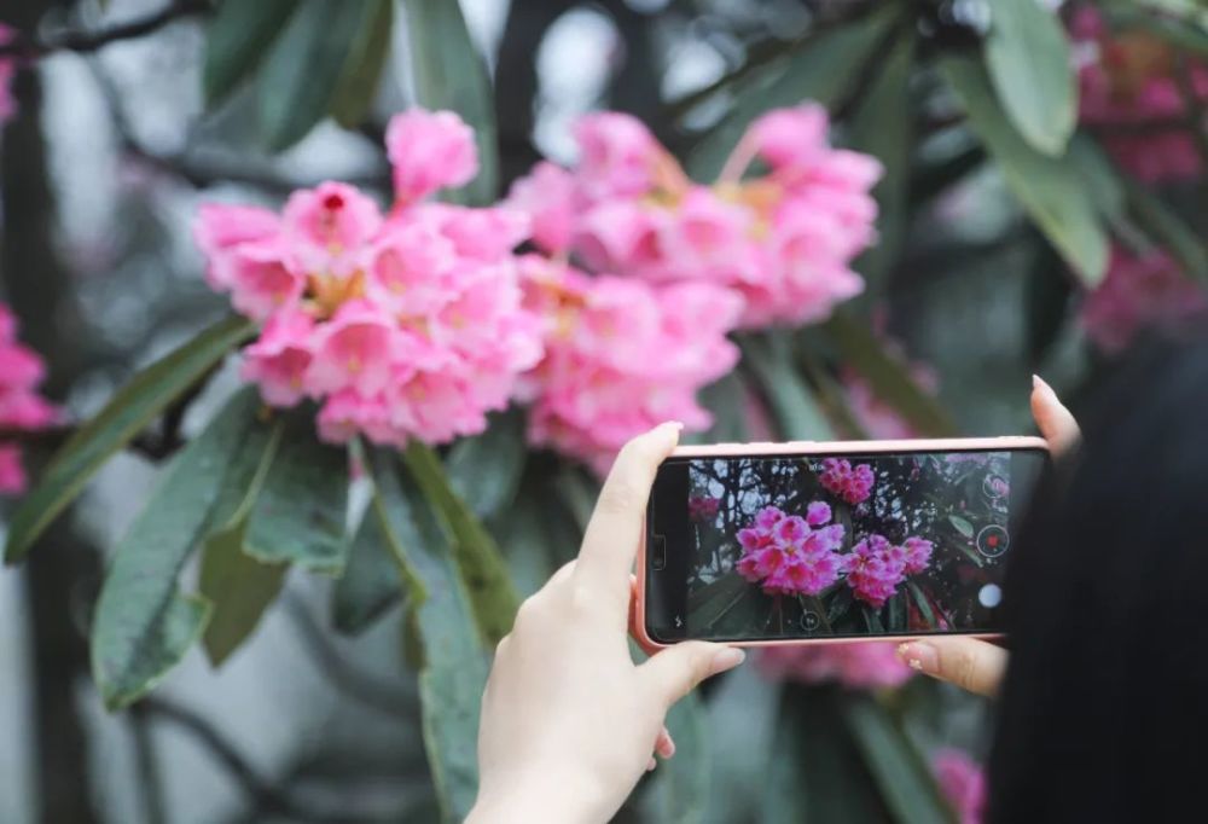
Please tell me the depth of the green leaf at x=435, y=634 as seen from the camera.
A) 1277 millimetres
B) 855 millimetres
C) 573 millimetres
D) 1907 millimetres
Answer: B)
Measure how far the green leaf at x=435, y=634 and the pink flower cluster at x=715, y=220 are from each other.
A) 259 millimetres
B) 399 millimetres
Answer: A)
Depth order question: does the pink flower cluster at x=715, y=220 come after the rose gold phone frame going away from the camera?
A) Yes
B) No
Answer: A)
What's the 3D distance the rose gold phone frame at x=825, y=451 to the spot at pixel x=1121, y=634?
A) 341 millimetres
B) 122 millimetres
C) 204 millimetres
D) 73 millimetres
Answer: C)
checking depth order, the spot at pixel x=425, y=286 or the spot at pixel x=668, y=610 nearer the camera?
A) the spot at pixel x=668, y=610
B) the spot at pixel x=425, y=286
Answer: A)
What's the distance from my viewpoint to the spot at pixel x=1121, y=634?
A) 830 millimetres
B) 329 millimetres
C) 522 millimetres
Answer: C)
